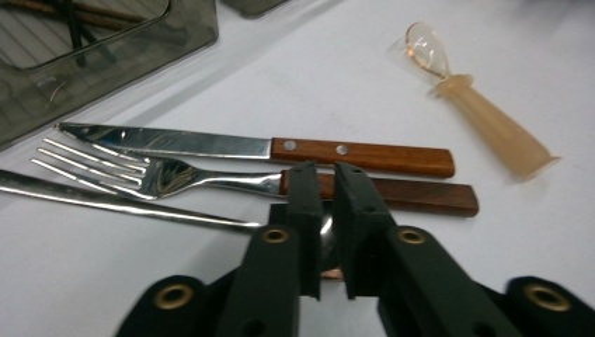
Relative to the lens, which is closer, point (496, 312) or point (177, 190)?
point (496, 312)

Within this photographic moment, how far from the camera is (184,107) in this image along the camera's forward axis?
177 mm

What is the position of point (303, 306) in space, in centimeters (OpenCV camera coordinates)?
(0.3, 5.6, 12.4)

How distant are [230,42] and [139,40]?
0.209 feet

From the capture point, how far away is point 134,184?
14.5cm

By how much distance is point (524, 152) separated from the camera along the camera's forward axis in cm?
16.5

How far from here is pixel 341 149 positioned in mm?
159

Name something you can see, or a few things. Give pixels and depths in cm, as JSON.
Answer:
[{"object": "wood-handled knife", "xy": [358, 156], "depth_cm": 15.8}, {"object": "slim metal spoon", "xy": [126, 204], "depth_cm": 13.9}, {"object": "wood-handled fork", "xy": [169, 176], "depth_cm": 14.7}]

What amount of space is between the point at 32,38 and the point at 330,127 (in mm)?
198

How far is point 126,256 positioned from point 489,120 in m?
0.20

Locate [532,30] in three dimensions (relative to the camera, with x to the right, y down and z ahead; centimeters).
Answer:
(20.9, -12.3, 26.8)

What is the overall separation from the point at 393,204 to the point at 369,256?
7.5cm

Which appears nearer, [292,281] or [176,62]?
[292,281]

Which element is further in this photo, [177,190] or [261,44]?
[261,44]

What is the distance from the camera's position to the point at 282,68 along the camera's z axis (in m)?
0.20

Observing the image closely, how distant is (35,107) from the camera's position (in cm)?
14.9

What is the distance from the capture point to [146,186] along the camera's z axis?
0.476 ft

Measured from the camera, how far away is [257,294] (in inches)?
2.11
